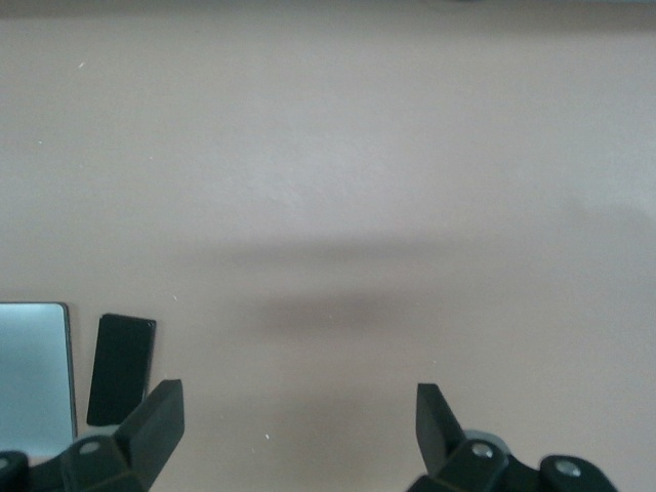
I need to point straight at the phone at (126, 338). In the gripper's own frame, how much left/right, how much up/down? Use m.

Move 0.26 meters left and 0.10 meters down.

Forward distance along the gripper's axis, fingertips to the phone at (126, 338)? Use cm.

35 centimeters in the pointing direction.

